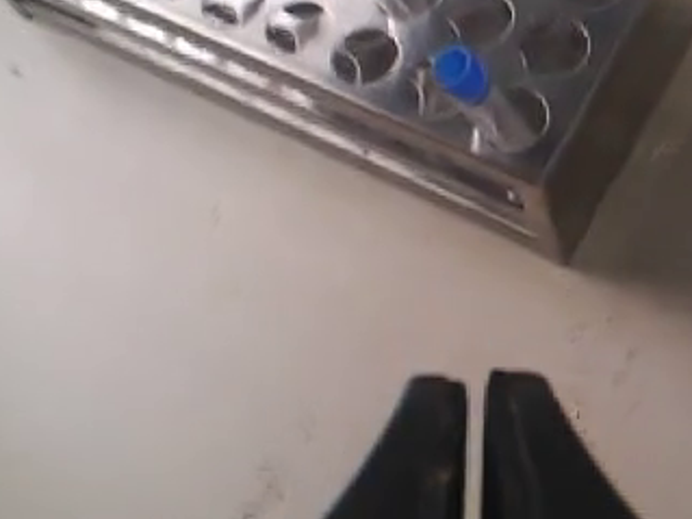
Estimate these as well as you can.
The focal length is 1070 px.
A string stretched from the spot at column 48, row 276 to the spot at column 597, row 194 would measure 21.7 centimetres.
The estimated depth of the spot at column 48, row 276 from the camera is 43.9 centimetres.
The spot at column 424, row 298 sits 39.1 centimetres from the camera.
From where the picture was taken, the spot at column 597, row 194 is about 36.4 centimetres away.
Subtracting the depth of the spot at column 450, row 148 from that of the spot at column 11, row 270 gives 13.2 centimetres.
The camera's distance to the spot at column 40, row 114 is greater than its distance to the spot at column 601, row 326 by 10.0 centimetres.
